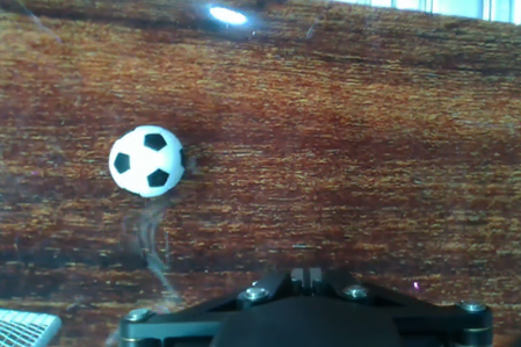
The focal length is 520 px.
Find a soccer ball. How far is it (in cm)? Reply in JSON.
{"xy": [145, 159], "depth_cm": 24.6}
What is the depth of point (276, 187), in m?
0.294
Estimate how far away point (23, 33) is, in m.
0.271
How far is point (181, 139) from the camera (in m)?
0.285
